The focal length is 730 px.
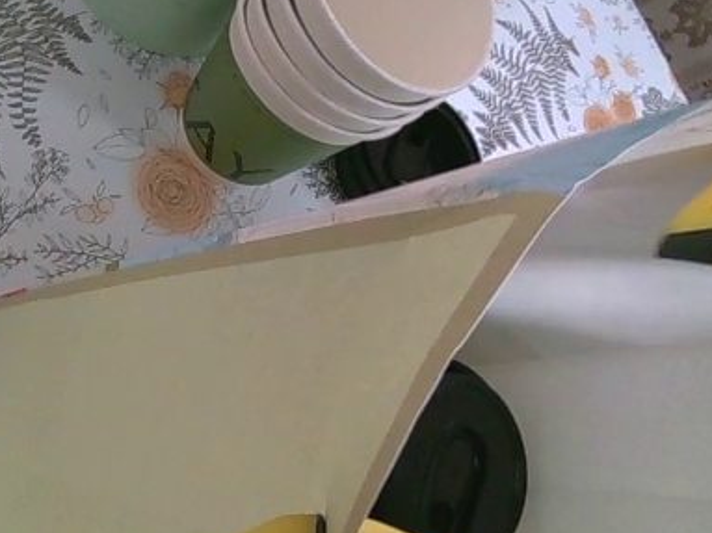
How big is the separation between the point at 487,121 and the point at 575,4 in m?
0.168

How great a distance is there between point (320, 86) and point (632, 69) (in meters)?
0.448

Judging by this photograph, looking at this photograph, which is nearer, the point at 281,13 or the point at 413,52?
the point at 281,13

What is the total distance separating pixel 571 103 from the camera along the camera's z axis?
0.574 metres

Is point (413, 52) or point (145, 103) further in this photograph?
point (145, 103)

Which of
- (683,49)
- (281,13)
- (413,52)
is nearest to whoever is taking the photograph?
(281,13)

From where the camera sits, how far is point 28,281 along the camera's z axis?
1.045 ft

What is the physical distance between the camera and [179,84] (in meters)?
0.384

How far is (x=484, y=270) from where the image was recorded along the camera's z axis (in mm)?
95

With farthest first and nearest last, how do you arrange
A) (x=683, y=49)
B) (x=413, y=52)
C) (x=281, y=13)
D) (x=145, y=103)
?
(x=683, y=49), (x=145, y=103), (x=413, y=52), (x=281, y=13)

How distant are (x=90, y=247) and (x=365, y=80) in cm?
16.1

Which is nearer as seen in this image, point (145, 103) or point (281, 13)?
point (281, 13)

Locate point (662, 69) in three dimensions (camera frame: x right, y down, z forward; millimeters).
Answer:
(270, -174, 660)

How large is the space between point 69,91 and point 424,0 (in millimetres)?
176

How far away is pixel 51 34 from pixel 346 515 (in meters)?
0.336

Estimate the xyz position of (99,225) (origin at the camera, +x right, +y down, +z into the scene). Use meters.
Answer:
(-0.124, -0.020, 0.343)

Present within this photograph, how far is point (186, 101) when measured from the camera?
35.9cm

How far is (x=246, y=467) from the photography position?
4.54 inches

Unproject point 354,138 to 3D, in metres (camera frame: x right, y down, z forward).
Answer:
(-0.001, -0.053, 0.305)

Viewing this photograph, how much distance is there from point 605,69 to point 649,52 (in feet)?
0.242

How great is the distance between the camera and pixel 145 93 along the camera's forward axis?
0.372 metres

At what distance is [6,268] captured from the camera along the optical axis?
12.37 inches

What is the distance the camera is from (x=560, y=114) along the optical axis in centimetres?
56.3
